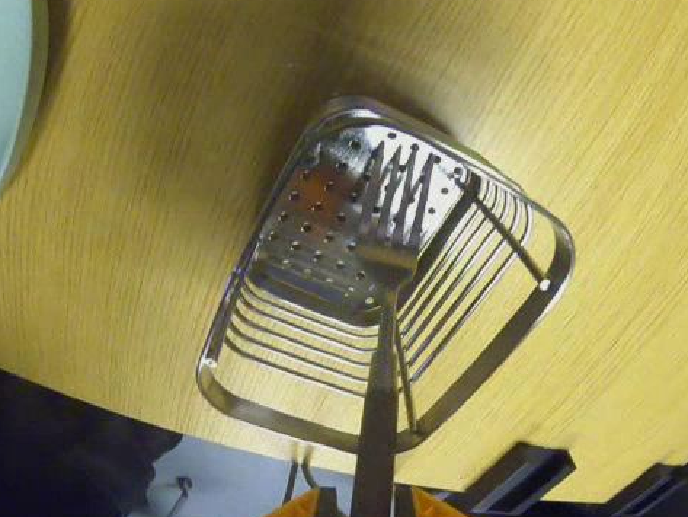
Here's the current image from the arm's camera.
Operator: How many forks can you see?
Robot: Just one fork
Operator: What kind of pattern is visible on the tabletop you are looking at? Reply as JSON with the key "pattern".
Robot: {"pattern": "wood grain"}
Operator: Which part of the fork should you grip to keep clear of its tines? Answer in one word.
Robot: Handle
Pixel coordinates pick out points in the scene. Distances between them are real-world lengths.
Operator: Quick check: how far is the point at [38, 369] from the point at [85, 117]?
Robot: around 17.6cm
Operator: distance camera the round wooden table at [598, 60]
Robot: around 17.1cm
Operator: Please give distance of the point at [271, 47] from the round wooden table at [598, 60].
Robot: around 13.9cm
